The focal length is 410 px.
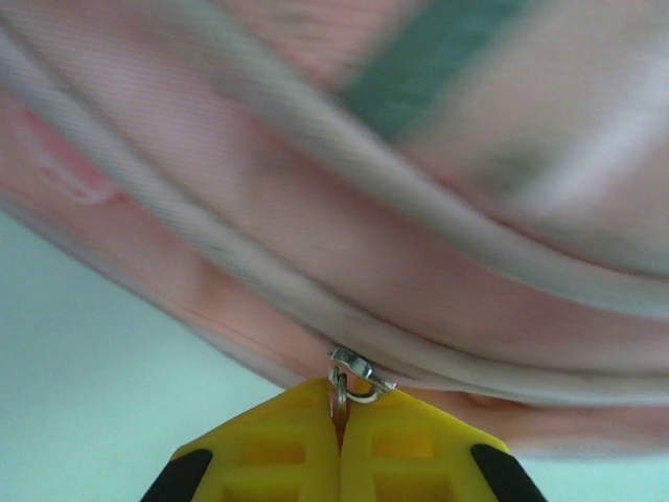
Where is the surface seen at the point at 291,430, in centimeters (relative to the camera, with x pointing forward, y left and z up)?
(7.1, 0.8, -3.1)

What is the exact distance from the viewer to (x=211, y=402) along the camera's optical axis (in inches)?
6.14

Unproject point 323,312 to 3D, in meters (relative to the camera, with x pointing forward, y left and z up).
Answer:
(0.092, 0.003, -0.014)

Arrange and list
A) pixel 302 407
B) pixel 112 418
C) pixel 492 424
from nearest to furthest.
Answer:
1. pixel 302 407
2. pixel 492 424
3. pixel 112 418

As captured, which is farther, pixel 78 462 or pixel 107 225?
pixel 78 462

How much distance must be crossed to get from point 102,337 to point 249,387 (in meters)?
0.056

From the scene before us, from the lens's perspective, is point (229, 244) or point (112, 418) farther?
point (112, 418)

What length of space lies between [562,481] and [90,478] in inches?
7.47

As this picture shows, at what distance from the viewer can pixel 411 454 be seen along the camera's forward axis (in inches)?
2.87

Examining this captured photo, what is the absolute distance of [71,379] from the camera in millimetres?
152

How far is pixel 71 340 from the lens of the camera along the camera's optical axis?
0.487 feet

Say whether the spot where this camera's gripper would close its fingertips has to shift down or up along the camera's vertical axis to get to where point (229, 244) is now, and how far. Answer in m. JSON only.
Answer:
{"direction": "up", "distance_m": 0.036}

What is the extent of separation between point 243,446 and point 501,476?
1.54 inches

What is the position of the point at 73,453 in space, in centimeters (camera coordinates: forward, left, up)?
(15.9, 10.2, -7.9)

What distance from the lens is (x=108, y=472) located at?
0.161 m

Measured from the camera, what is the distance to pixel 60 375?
0.498 ft

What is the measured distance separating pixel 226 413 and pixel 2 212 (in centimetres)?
10.5

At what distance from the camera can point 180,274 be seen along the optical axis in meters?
0.121

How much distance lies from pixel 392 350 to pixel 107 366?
11.6 centimetres

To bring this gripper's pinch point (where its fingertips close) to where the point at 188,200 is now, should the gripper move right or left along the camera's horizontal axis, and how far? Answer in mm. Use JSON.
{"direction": "left", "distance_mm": 34}

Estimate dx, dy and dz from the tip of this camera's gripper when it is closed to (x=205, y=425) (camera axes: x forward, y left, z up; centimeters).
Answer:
(6.4, 5.1, -3.2)

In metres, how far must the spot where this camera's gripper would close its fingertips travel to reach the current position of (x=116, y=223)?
0.082

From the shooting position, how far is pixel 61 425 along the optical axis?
0.513ft

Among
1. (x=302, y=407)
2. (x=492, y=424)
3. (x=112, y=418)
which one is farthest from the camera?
(x=112, y=418)

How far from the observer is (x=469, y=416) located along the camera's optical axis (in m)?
0.117

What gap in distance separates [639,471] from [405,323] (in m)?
0.149

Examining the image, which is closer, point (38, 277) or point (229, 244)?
point (229, 244)
